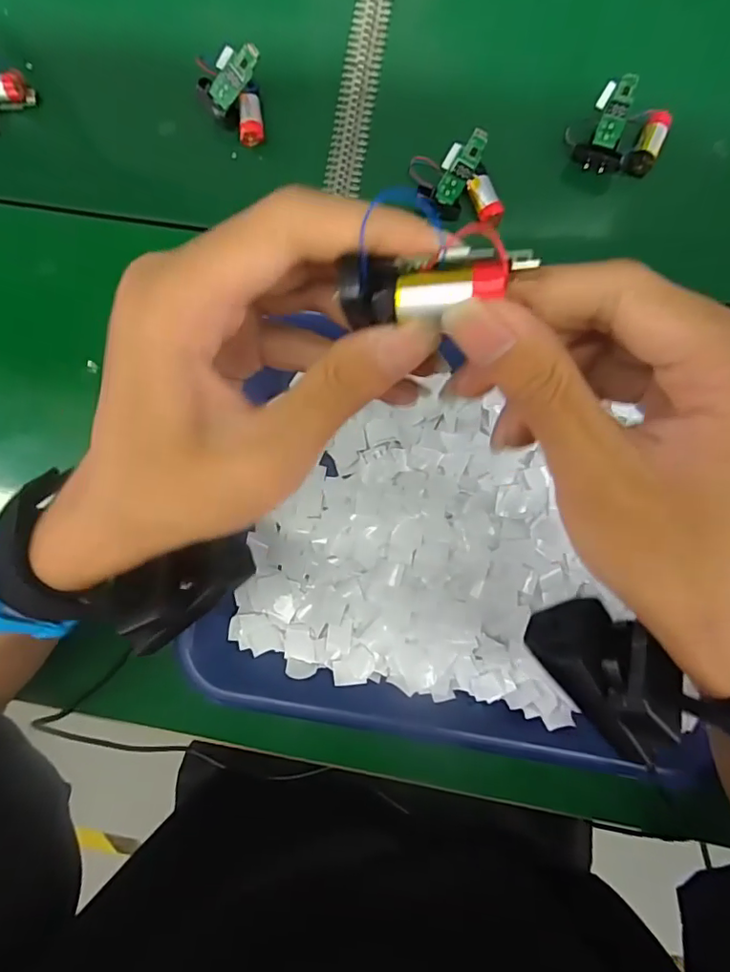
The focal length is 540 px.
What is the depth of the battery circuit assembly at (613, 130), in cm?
35.1
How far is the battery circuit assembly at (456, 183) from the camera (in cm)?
34.3
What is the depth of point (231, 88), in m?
0.341
